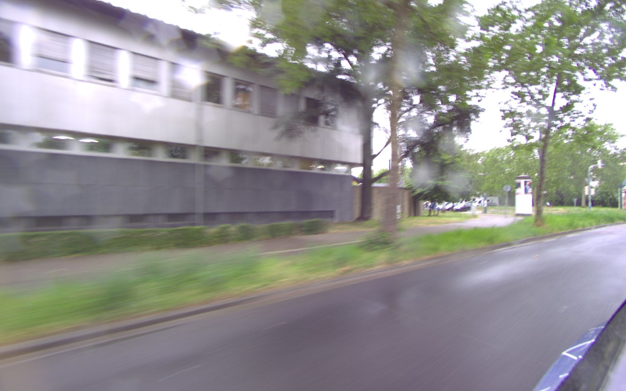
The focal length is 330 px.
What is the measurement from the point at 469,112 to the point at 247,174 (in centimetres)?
1176

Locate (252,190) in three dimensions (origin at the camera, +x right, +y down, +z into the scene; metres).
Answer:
(-3.17, -0.24, 17.24)

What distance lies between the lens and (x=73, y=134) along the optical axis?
12474 mm

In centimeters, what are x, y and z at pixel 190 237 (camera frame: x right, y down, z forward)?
(-380, 126, 1018)

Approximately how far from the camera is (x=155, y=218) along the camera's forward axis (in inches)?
562

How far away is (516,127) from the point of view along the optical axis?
14242 millimetres

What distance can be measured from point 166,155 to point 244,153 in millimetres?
3926

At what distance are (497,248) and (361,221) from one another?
8831 mm

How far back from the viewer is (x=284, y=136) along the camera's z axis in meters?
15.1

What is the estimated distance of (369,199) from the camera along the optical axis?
1868cm

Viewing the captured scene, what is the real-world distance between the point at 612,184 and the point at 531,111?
226 feet

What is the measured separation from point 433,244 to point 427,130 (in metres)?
8.93

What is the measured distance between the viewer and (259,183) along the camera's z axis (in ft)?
57.3

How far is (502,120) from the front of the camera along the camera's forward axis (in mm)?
14765

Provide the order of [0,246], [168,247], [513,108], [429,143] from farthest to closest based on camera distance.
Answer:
[429,143] → [513,108] → [168,247] → [0,246]

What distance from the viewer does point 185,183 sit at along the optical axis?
15031 mm

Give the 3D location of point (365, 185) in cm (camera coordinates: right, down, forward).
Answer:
(298, -53, 1870)

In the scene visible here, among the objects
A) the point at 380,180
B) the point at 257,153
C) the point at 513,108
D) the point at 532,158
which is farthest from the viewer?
the point at 532,158

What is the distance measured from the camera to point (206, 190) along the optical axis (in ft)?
51.5

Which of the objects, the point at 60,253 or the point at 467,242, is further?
the point at 467,242

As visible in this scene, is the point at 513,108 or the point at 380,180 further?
the point at 380,180

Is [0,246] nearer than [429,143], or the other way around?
[0,246]

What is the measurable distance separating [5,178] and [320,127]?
46.8 ft
